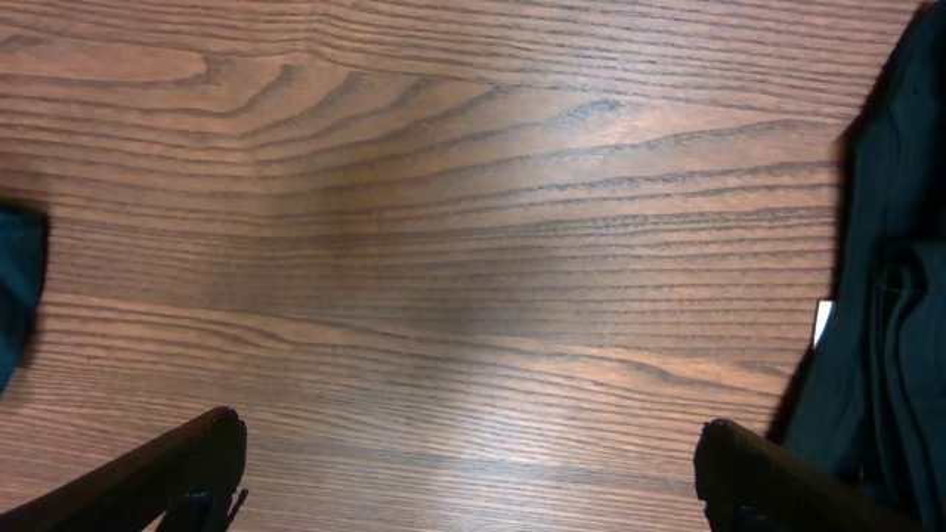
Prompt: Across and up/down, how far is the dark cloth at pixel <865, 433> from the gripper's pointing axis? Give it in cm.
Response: 20.4 cm right / 11.5 cm down.

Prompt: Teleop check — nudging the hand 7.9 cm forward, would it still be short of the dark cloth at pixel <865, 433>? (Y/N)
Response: Y.

